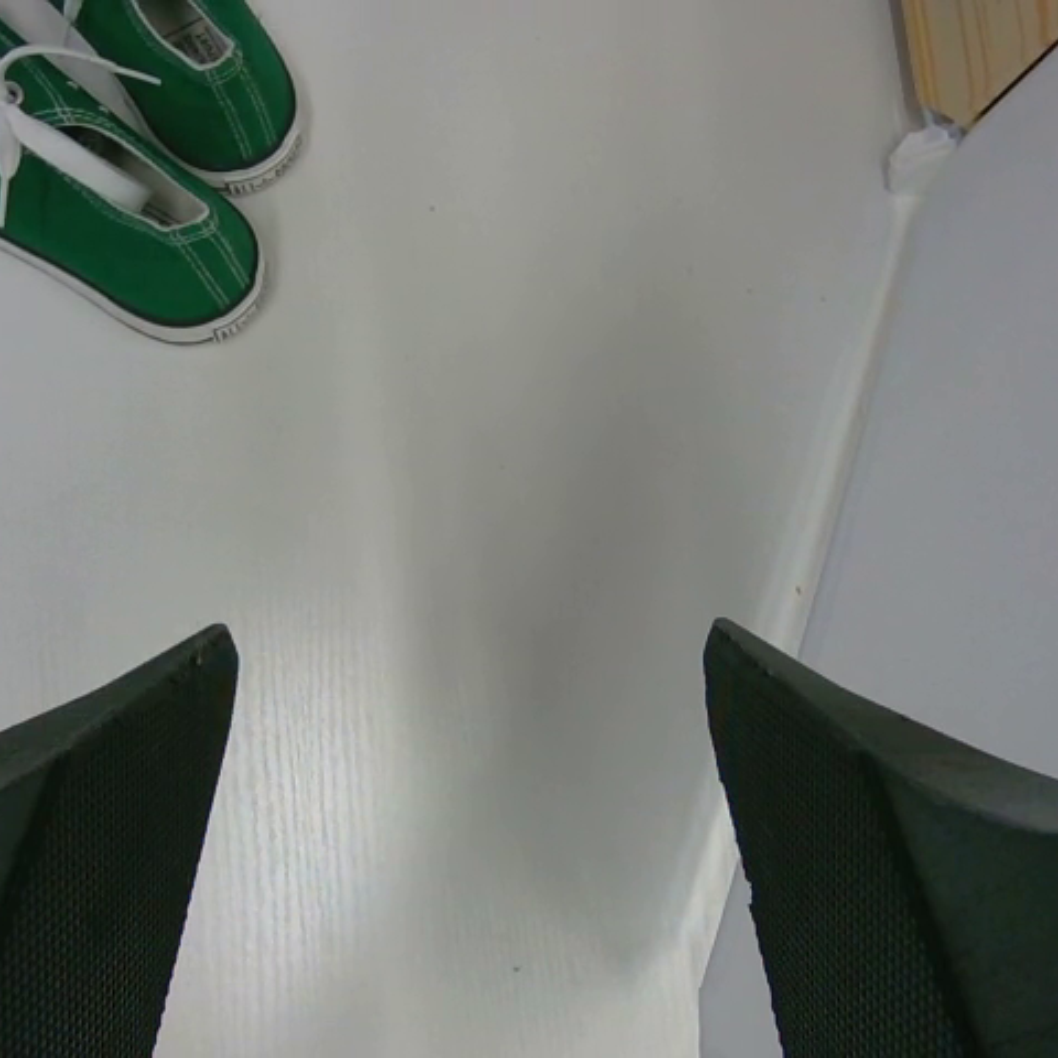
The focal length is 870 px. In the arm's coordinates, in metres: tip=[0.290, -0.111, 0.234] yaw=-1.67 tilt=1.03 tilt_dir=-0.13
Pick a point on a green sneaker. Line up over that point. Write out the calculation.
Green sneaker: pixel (23, 164)
Going straight down, the gripper lands at: (440, 656)
Offset right in the image ~ -0.160 m
Offset up in the image ~ 0.183 m
Image right, in the arm's axes = (cos(yaw), sin(yaw)) = (cos(-1.67), sin(-1.67)) = (-0.099, -0.995)
Image up, in the arm's axes = (-sin(yaw), cos(yaw)) = (0.995, -0.099)
Move = offset right * image right + offset up * image up = -0.160 * (-0.099, -0.995) + 0.183 * (0.995, -0.099) = (0.198, 0.141) m
Target = tip + move = (0.290, -0.111) + (0.198, 0.141) = (0.488, 0.030) m
Length of the move = sqrt(0.198**2 + 0.141**2) = 0.243 m
Lined up before the move (within 0.02 m)? 0.243 >= 0.02, so no
